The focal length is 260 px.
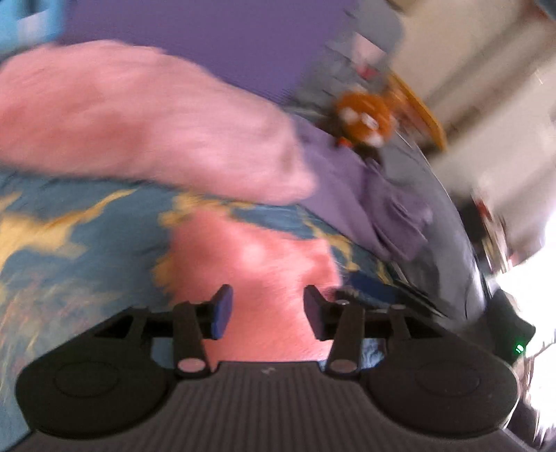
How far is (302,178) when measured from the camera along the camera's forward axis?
0.343 meters

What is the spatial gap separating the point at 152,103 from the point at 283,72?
33.5 centimetres

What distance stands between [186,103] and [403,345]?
294mm

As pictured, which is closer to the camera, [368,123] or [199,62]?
[199,62]

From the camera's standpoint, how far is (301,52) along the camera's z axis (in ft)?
1.432

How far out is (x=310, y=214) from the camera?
16.23 inches

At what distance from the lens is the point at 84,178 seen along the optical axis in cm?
19.8

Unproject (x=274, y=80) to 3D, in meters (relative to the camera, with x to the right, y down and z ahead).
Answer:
(0.012, -0.298, 0.465)

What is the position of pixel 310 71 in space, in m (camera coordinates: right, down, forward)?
(0.101, -0.372, 0.530)

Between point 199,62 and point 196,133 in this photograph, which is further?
point 199,62

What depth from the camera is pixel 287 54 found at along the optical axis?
43.0 cm

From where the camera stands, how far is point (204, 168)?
0.250m

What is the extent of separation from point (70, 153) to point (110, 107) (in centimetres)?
6.0

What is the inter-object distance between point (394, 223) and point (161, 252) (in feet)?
1.385

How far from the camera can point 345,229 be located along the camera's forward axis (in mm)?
445

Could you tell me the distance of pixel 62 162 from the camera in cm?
16.1

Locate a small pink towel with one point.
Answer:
[259, 278]
